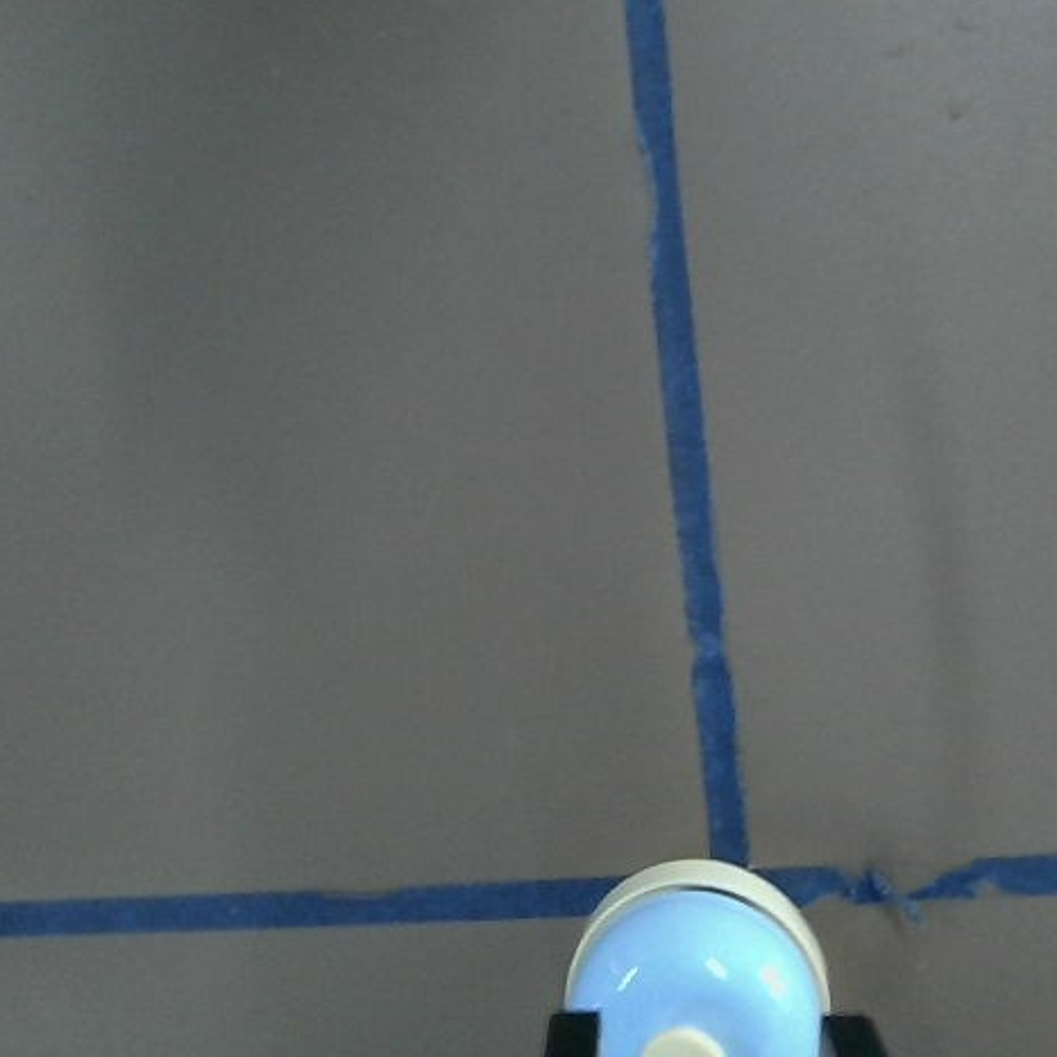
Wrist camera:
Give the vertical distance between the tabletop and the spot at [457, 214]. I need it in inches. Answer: 0.0
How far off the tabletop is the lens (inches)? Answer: 10.5
